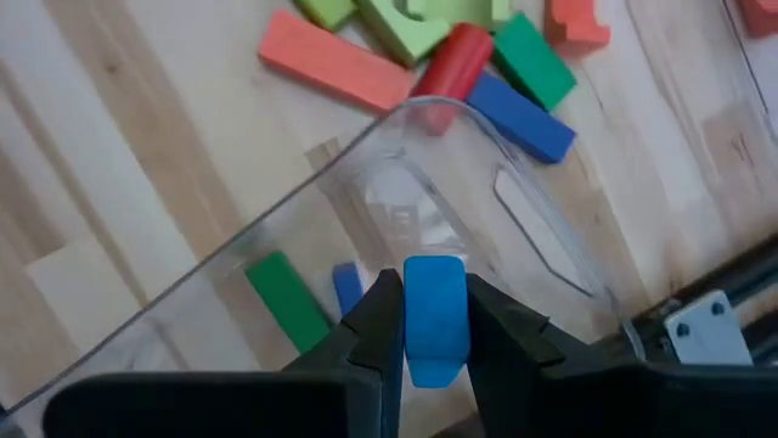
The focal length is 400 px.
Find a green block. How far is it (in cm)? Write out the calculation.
Location: (286, 299)
Edge pixels: (271, 313), (307, 288)
Apparent size = √((307 - 271)² + (313 - 288)²) = 44 px
Physical size ≈ 2.6 cm
Distance = focal length · physical size / apparent size = 400 · 2.6 / 44 = 23.6 cm
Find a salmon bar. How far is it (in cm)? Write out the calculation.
Location: (334, 60)
Edge pixels: (265, 32), (404, 99)
Apparent size = √((404 - 265)² + (99 - 32)²) = 154 px
Physical size ≈ 8.8 cm
Distance = focal length · physical size / apparent size = 400 · 8.8 / 154 = 22.9 cm
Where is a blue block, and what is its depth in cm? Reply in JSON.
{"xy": [434, 314], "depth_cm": 9.2}
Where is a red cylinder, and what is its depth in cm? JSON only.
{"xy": [451, 66], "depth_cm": 22.8}
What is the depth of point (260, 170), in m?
0.24
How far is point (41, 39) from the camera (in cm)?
22.1
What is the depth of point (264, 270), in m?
0.23
